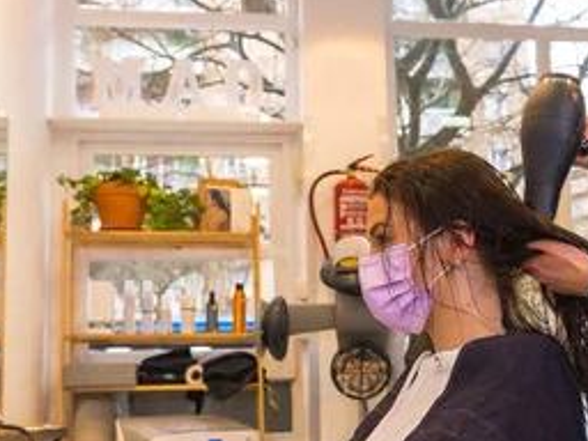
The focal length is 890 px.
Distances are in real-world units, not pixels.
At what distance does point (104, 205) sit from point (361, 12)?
148cm

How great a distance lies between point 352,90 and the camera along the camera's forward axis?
4128 millimetres

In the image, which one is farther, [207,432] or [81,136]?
[81,136]

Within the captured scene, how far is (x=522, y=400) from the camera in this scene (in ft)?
3.79

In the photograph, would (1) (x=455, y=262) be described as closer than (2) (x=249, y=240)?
Yes

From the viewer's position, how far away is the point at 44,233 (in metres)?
3.82

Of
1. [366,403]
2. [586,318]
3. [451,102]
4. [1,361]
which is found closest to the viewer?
[586,318]

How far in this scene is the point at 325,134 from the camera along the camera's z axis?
4.07m

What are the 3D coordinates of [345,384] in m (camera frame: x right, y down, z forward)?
(0.20, 0.63, 3.34)

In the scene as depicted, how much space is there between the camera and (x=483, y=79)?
4.36 m

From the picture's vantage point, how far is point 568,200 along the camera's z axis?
13.7ft

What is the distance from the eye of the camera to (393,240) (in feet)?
4.66

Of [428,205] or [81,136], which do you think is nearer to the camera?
[428,205]

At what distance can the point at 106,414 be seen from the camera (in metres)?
3.74

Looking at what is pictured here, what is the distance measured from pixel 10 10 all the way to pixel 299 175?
1.35m

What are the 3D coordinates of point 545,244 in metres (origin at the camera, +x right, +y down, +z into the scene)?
(0.37, 0.03, 1.27)

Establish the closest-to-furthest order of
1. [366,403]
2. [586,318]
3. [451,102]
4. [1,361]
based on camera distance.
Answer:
[586,318], [1,361], [366,403], [451,102]

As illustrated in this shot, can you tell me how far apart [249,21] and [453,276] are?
323cm

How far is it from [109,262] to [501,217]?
9.54ft

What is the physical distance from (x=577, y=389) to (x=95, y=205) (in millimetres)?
2854

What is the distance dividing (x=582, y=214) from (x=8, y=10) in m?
2.63

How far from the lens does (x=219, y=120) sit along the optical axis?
4.05 m

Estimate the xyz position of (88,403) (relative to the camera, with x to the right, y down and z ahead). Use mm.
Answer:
(-850, 763, 3746)
